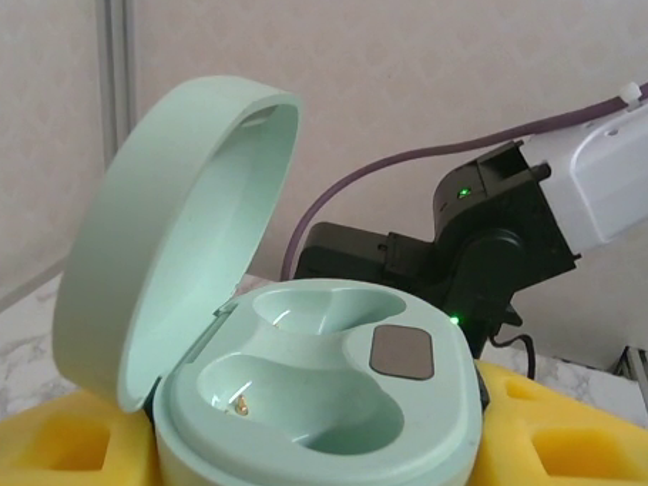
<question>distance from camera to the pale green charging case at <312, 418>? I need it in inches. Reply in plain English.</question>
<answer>The pale green charging case at <312, 418> has a depth from the camera of 3.2 in.</answer>
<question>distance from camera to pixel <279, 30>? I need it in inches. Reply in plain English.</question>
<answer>Pixel <279, 30> has a depth from the camera of 26.8 in.</answer>
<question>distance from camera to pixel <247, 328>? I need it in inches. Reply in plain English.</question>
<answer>Pixel <247, 328> has a depth from the camera of 3.6 in.</answer>
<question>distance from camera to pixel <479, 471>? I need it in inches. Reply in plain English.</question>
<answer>Pixel <479, 471> has a depth from the camera of 2.9 in.</answer>
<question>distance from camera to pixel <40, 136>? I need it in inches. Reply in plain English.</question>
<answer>Pixel <40, 136> has a depth from the camera of 26.1 in.</answer>
